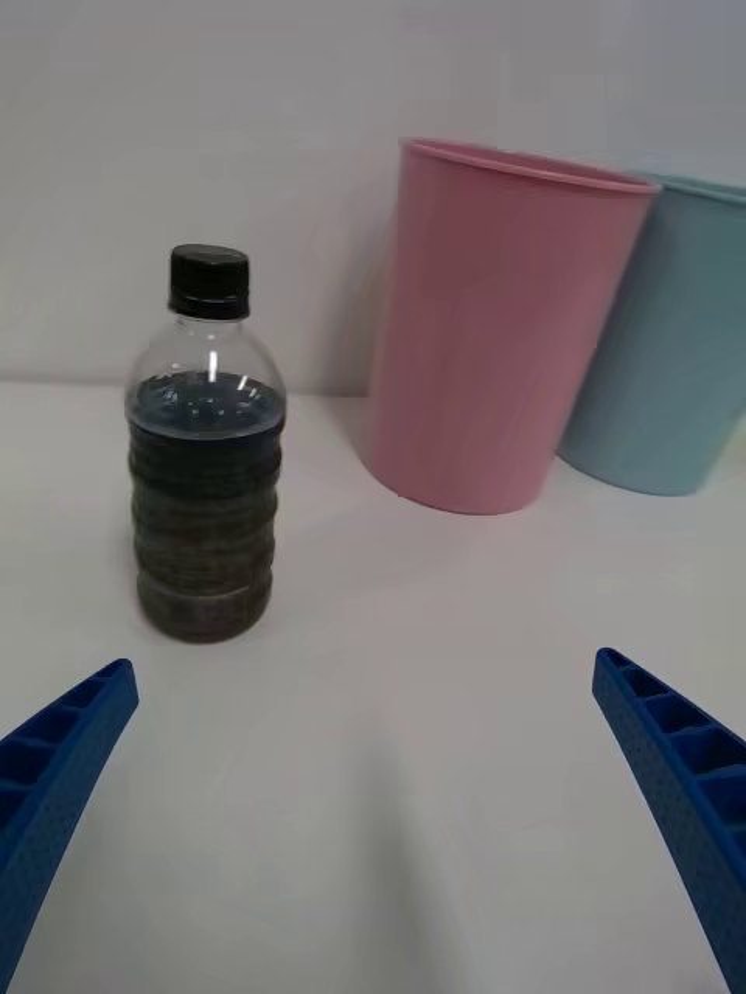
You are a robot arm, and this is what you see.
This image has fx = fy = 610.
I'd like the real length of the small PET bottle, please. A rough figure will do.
around 18 cm
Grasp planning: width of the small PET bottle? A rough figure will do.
around 6 cm
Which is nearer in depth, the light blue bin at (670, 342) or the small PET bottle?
the small PET bottle
